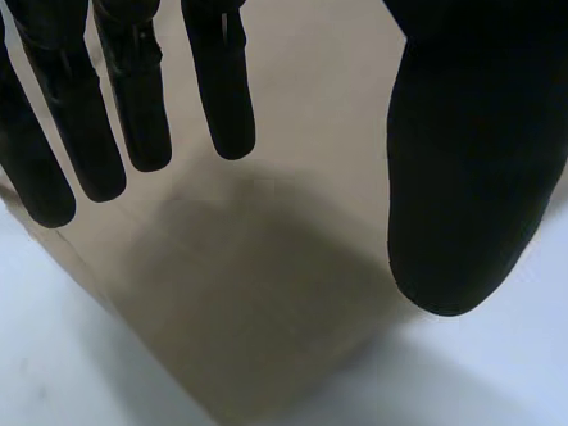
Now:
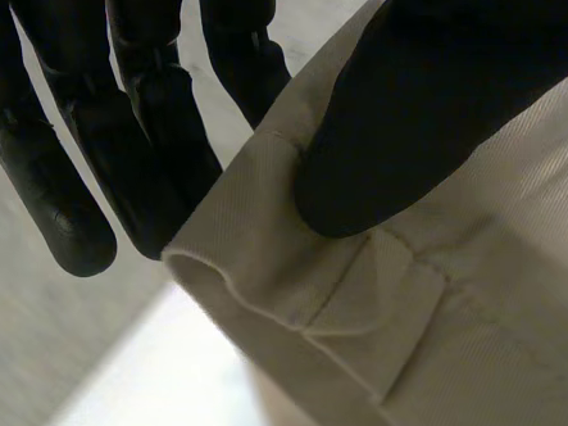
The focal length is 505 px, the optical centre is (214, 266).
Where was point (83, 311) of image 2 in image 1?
out of view
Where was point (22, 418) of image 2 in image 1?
out of view
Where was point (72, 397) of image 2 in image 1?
out of view
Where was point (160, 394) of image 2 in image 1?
out of view
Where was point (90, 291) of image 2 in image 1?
out of view
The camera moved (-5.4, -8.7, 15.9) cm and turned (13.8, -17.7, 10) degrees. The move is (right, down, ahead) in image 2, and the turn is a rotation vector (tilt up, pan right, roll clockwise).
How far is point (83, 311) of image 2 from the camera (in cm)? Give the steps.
In image 1: out of view, so can't triangulate
Depth ≈ 58.3 cm
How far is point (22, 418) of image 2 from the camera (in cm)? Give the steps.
In image 1: out of view, so can't triangulate
Depth ≈ 57.4 cm
